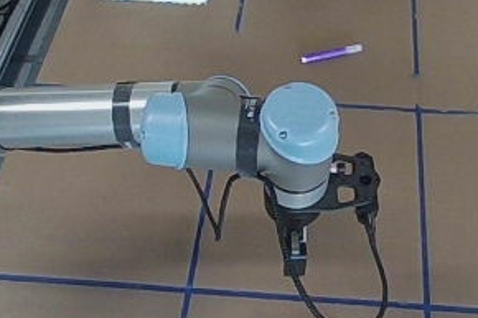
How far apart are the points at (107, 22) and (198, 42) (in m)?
0.221
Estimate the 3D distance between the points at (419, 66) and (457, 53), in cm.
9.4
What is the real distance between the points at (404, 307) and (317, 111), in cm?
55.6
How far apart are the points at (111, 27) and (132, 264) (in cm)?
57.6
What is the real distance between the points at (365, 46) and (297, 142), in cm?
80.3
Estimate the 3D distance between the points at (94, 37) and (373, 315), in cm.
84.6
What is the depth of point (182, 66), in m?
1.304
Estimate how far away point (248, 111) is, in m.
0.598
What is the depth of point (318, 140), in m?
0.569
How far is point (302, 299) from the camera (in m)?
1.016
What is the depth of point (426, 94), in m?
1.267
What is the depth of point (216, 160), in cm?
60.0
